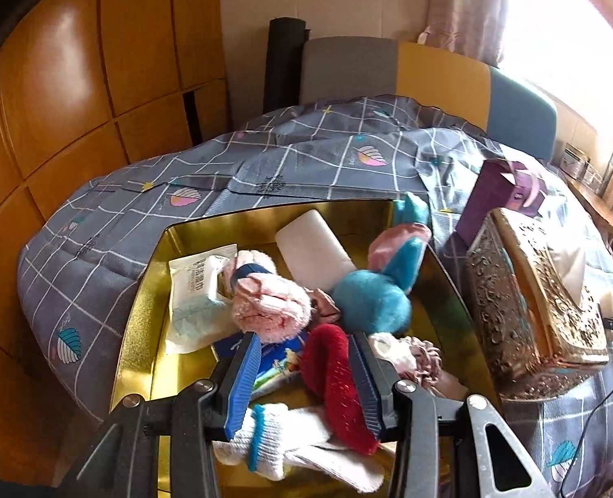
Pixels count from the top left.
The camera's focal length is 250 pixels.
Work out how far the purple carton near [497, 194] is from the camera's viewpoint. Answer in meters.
0.23 m
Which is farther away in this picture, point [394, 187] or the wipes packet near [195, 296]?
point [394, 187]
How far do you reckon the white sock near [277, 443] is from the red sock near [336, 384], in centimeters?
5 cm
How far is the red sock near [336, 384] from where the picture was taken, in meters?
0.14 m
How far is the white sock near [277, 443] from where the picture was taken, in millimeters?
108 mm
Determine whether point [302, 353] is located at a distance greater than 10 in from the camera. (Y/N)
N
